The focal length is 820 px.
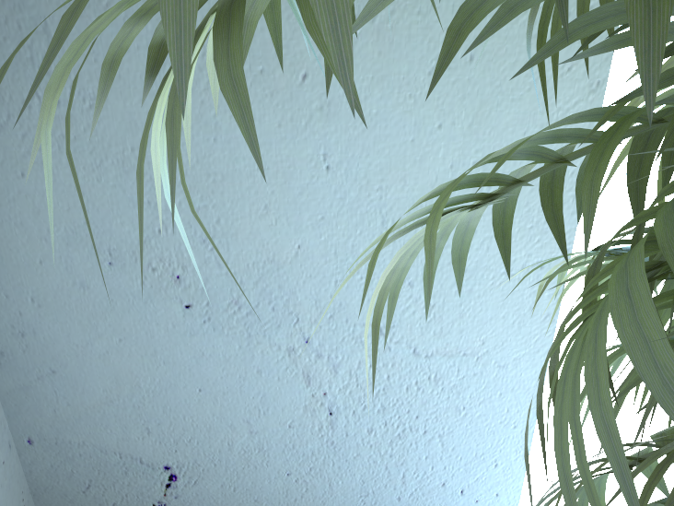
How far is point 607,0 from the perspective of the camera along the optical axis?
518 mm

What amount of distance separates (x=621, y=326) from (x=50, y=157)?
0.16 meters

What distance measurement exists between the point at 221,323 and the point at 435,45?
682 mm

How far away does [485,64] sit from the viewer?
1.26m

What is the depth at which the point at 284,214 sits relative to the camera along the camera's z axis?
4.71 ft

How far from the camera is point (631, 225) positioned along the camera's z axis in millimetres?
275

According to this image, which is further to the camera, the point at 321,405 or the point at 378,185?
the point at 321,405

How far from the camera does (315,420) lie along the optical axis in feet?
5.74

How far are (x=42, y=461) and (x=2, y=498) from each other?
116 millimetres

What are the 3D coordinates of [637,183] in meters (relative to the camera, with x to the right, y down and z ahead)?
(0.17, -0.04, 0.44)

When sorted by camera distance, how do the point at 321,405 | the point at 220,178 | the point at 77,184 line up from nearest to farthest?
the point at 77,184, the point at 220,178, the point at 321,405

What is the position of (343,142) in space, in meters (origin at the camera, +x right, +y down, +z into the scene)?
(0.01, -0.18, 1.35)

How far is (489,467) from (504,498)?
0.12 metres

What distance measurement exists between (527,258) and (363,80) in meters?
0.46

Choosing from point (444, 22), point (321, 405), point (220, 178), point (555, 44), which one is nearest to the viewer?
point (555, 44)

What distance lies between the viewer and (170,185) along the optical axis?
0.85 ft

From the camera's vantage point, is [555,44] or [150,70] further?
[555,44]

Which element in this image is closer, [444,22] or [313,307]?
[444,22]

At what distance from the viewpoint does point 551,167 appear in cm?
41

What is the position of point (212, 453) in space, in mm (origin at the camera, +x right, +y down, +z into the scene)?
(-272, 436, 1812)

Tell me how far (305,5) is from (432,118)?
109 cm

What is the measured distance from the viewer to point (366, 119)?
1323mm

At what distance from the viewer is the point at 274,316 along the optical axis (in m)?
1.58
